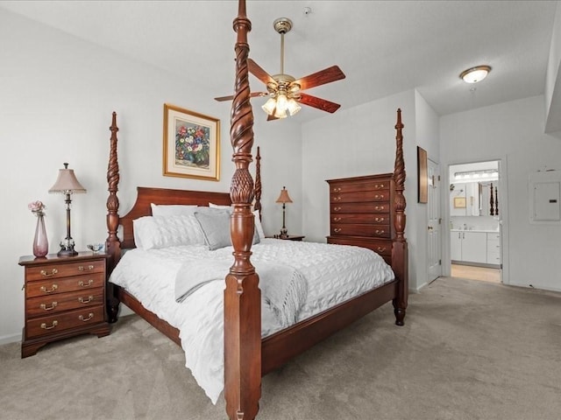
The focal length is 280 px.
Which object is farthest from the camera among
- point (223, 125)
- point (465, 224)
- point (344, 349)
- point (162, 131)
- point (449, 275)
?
point (465, 224)

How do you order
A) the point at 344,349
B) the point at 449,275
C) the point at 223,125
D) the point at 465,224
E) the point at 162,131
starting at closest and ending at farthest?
1. the point at 344,349
2. the point at 162,131
3. the point at 223,125
4. the point at 449,275
5. the point at 465,224

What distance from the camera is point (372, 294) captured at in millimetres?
2426

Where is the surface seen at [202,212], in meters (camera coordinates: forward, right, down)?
(3.11, -0.86, 0.02)

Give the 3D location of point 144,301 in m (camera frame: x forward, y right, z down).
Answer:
(2.14, -1.03, 0.69)

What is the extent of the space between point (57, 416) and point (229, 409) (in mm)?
1010

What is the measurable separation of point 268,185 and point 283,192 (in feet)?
0.95

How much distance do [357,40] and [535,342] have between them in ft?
10.7

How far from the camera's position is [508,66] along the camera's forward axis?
3412mm

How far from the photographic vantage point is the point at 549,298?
3711 millimetres

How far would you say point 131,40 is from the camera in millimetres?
2871

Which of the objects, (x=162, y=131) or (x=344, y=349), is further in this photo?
(x=162, y=131)

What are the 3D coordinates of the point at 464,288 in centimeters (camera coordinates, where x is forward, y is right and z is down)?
(424, 276, 118)

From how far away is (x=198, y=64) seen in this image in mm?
3316

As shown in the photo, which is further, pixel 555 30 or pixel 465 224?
pixel 465 224

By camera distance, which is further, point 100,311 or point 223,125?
point 223,125

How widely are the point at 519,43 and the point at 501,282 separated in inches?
137

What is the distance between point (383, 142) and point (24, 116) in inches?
169

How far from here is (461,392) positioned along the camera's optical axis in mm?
1762

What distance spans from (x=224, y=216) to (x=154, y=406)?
1816 mm

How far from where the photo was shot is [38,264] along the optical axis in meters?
2.21

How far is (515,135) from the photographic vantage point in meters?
4.43
